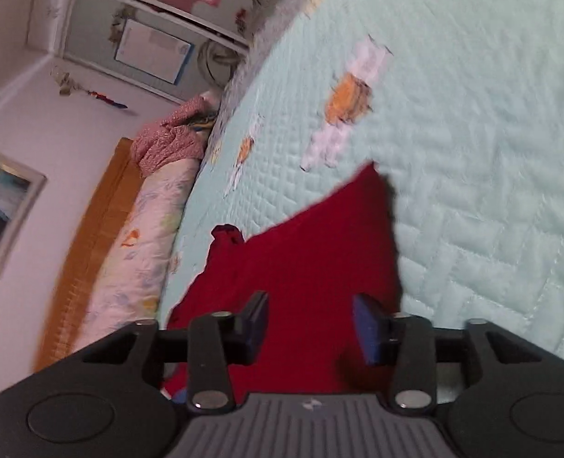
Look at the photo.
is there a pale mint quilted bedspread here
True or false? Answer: True
